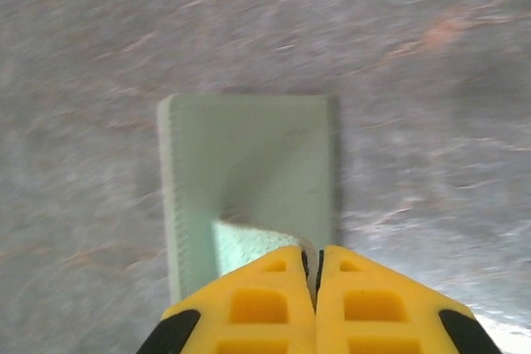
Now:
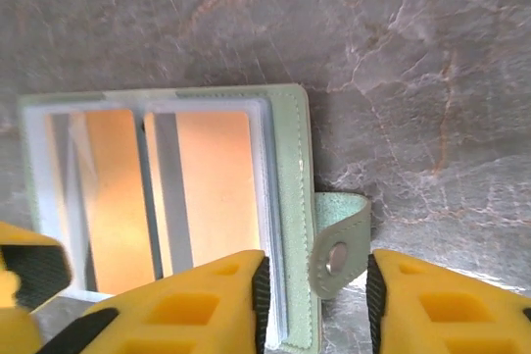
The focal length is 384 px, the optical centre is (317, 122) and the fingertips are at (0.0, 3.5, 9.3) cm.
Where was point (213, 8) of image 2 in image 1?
[408, 54]
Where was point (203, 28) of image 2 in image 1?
[394, 71]
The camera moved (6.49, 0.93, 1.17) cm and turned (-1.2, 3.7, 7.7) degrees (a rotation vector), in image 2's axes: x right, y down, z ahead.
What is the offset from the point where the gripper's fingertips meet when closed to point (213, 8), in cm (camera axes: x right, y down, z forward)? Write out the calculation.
In image 1: (408, 54)
Lens distortion: small
Without the rotation = (408, 54) rotated by (1.2, -3.7, -7.7) degrees = (372, 37)
Parallax in x = 372 − 213 = 159 px
Pixels from centre = 372 − 317 = 55 px
Depth = (focal length × move right − pixels from centre × move ahead) ÷ parallax = (384 × 6.49 − 55 × 1.17) ÷ 159 = (2492.16 − 64.35) ÷ 159 = 2427.81 ÷ 159 = 15.3 cm
Right of the camera = (x − centre x) × depth ÷ focal length = (213 − 317) × 15.3 ÷ 384 = -4.1 cm
Down from the camera = (y − centre y) × depth ÷ focal length = (8 − 122) × 15.3 ÷ 384 = -4.5 cm
Offset = (right, down, depth) − fingertips = (-4.1, -4.5, 15.3) − (0.0, 3.5, 9.3) = (-4.1, -8.0, 6.0) cm
Would closing now pinch that exact spot? no
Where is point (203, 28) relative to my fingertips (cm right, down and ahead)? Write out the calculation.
In image 1: (394, 71)
Lens distortion: small
Without the rotation = (394, 71) rotated by (1.2, -3.7, -7.7) degrees = (361, 55)
Parallax in x = 361 − 203 = 158 px
Pixels from centre = 361 − 317 = 44 px
Depth = (focal length × move right − pixels from centre × move ahead) ÷ parallax = (384 × 6.49 − 44 × 1.17) ÷ 158 = (2492.16 − 51.48) ÷ 158 = 2440.68 ÷ 158 = 15.4 cm
Right of the camera = (x − centre x) × depth ÷ focal length = (203 − 317) × 15.4 ÷ 384 = -4.6 cm
Down from the camera = (y − centre y) × depth ÷ focal length = (28 − 122) × 15.4 ÷ 384 = -3.8 cm
Offset = (right, down, depth) − fingertips = (-4.6, -3.8, 15.4) − (0.0, 3.5, 9.3) = (-4.6, -7.3, 6.1) cm
Would closing now pinch that exact spot? no
